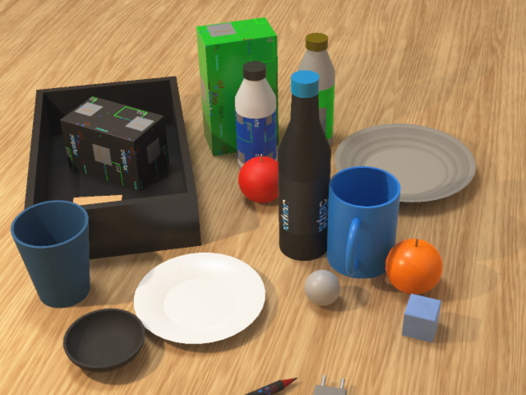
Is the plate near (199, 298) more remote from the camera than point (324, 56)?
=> No
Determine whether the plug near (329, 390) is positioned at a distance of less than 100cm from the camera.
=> Yes
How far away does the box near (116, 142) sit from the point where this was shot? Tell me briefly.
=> Roughly 108.3cm.
